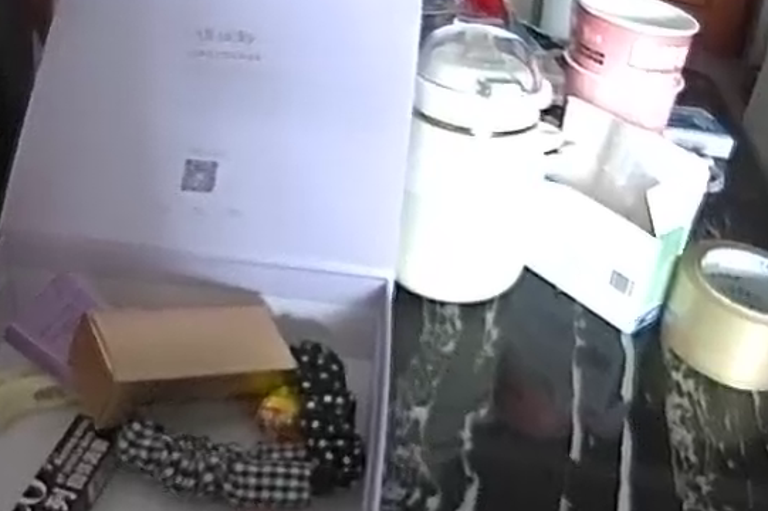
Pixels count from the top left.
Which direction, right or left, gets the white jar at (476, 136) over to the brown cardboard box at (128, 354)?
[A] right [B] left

B

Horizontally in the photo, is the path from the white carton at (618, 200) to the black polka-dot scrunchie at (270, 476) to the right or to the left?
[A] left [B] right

A

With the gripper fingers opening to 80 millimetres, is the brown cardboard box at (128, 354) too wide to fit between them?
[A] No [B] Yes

A

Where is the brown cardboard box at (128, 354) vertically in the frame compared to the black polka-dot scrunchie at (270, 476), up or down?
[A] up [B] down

A

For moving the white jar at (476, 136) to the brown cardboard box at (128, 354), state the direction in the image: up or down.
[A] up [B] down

B

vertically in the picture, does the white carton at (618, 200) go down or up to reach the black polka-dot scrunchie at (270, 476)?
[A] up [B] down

B

